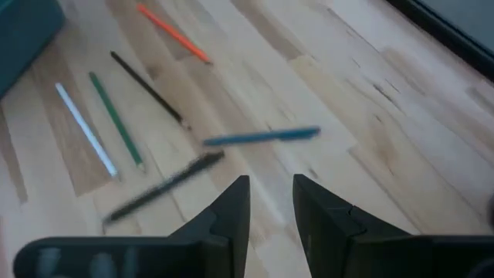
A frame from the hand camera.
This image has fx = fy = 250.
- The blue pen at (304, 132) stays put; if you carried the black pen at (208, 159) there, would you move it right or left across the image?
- Right
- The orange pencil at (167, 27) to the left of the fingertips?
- Yep
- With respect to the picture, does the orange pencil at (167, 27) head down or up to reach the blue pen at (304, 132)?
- Down
